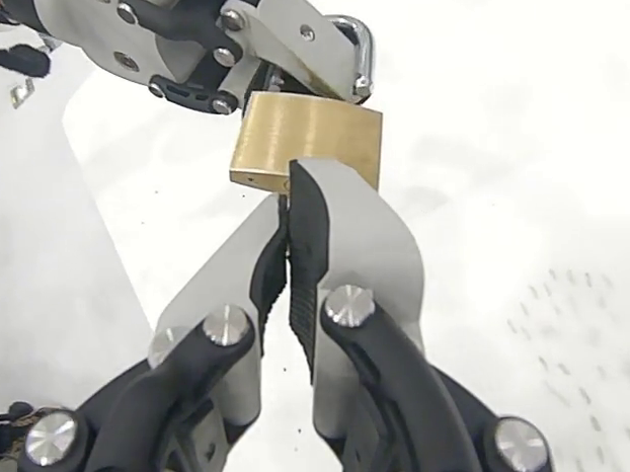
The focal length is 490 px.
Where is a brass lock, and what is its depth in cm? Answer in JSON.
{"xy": [285, 127], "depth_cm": 15.5}
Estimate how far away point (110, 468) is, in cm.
6.1
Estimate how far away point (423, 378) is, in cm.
7.0
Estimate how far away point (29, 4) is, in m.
0.178
